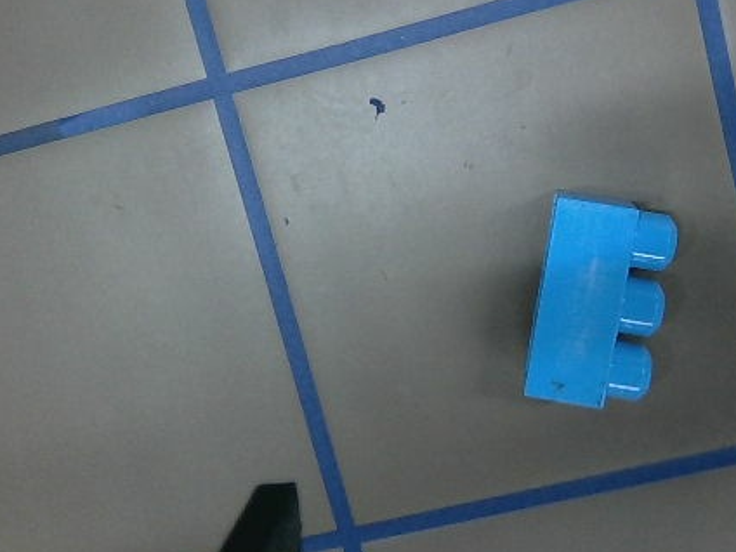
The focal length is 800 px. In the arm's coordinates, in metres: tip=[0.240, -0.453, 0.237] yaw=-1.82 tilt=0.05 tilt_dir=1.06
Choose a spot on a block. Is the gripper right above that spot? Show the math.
Block: pixel (594, 301)
Going straight down, the gripper lands at: (539, 283)
Gap right in the picture ≈ 0.025 m
Gap up in the picture ≈ -0.009 m
Picture right, in the arm's axes = (cos(yaw), sin(yaw)) = (cos(-1.82), sin(-1.82)) = (-0.247, -0.969)
Picture up, in the arm's axes = (-sin(yaw), cos(yaw)) = (0.969, -0.247)
Move = gap right · picture right + gap up · picture up = 0.025 · (-0.247, -0.969) + (-0.009) · (0.969, -0.247) = (-0.015, -0.022) m
Target = tip + move = (0.240, -0.453) + (-0.015, -0.022) = (0.225, -0.475) m
Distance to move = √((-0.015)² + (-0.022)²) = 0.027 m
Lined up (within 0.02 m)? 0.027 ≥ 0.02, so no
